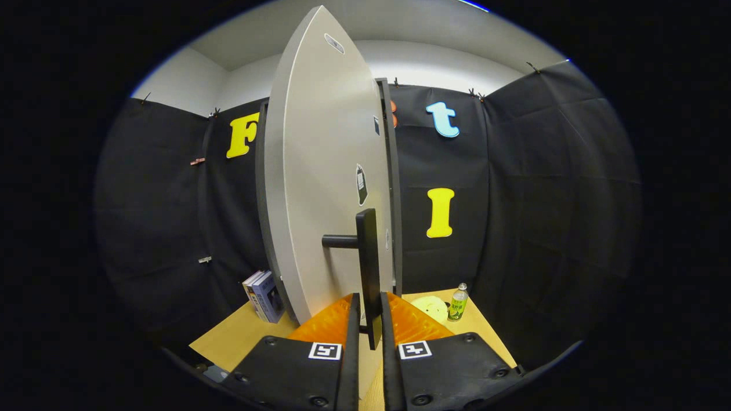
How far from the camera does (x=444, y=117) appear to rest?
1.214ft

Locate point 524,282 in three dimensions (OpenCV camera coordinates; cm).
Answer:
(33.5, 18.1, 26.3)

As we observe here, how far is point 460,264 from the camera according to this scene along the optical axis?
40.6 cm

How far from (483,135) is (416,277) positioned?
435 millimetres

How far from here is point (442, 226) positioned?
39.7 centimetres

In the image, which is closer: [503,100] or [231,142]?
[503,100]

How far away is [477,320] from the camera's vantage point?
204 millimetres

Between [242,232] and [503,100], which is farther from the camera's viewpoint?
[242,232]

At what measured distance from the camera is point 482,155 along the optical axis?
378 mm

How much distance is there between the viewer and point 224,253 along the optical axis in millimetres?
425

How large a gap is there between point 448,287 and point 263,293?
0.426 metres

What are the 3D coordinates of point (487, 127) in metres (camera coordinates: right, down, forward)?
(0.301, -0.228, 0.366)

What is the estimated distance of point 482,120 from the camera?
0.367 metres

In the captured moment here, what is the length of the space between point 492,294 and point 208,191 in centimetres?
84.3

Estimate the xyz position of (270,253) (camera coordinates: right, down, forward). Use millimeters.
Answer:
(-106, 59, 187)

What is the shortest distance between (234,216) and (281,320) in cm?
32.6

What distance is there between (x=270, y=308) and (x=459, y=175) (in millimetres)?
475

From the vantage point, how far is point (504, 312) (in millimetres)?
290

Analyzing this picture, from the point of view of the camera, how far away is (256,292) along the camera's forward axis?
228 millimetres

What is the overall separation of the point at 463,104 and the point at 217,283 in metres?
0.943
